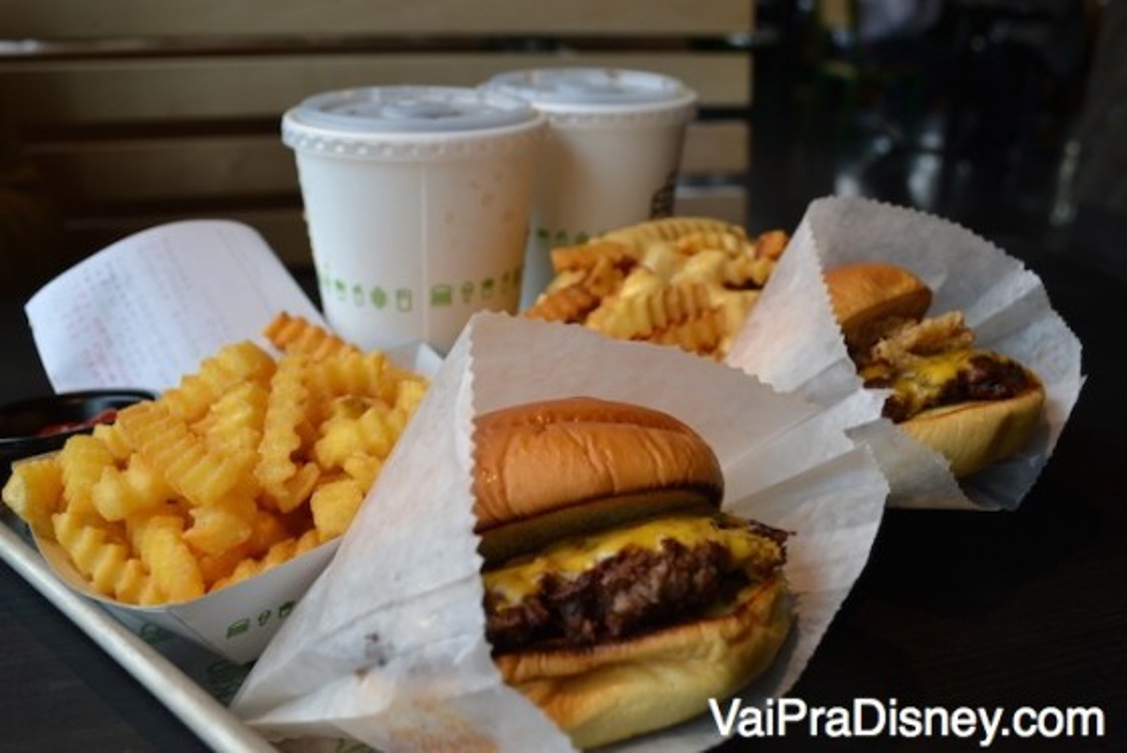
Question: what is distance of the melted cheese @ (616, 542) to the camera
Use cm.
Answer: Estimated at 47.6 centimeters.

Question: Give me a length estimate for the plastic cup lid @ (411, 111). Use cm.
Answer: It comes to about 10.1 centimeters.

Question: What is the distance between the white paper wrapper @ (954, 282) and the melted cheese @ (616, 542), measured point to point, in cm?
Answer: Just about 23.1 centimeters.

